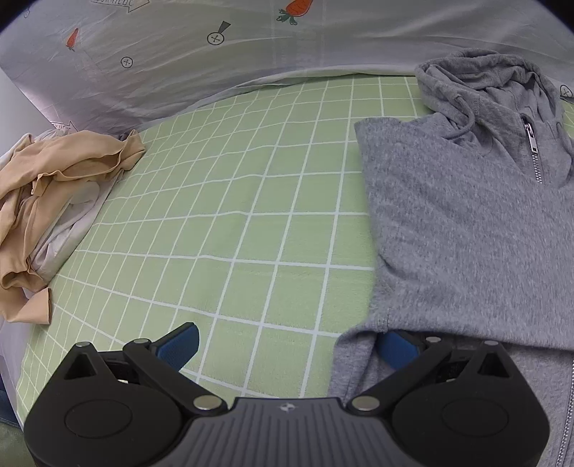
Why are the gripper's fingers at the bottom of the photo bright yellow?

They aren't yellow; the gripper's fingers are black.

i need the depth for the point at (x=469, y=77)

roughly 8.8in

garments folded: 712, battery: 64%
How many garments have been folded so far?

712 garments

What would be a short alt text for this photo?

Grey zipped garment on a green checked sheet

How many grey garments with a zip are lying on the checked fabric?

There is one grey zipped garment.

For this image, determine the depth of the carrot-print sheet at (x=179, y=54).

roughly 13.1in

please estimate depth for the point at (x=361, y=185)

roughly 8.4in

